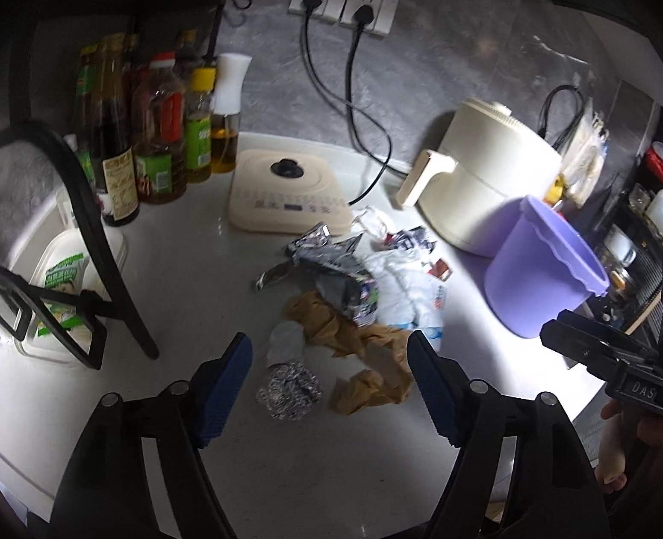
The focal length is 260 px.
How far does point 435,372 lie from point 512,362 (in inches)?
12.82

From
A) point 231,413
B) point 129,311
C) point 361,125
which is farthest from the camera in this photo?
point 361,125

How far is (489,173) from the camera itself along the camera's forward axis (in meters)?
0.338

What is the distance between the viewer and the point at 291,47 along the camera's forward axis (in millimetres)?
327

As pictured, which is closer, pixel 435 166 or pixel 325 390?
pixel 325 390

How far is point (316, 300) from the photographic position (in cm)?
24.6

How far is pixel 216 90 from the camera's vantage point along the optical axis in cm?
30.8

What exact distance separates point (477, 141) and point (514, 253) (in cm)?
18.6

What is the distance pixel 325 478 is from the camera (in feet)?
0.524

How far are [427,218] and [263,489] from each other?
0.503m

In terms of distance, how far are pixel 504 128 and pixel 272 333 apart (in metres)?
0.418

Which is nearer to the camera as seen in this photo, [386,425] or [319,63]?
[386,425]

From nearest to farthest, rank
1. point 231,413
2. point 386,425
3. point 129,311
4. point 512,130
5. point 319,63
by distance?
point 129,311, point 231,413, point 386,425, point 512,130, point 319,63

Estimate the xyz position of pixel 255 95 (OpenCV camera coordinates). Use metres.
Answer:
(-0.135, -0.312, 0.385)

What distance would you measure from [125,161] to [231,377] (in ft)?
0.990

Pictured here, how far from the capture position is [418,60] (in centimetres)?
36.2

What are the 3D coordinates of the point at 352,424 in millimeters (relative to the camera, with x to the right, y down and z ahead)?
(19, 134, 199)

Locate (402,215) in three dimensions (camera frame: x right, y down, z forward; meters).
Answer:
(0.130, -0.099, 0.467)

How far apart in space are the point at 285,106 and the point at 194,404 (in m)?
0.488

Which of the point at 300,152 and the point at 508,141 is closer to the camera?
the point at 508,141

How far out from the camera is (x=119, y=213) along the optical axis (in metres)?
0.253

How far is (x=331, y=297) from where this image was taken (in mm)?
239

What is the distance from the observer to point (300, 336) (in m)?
0.230
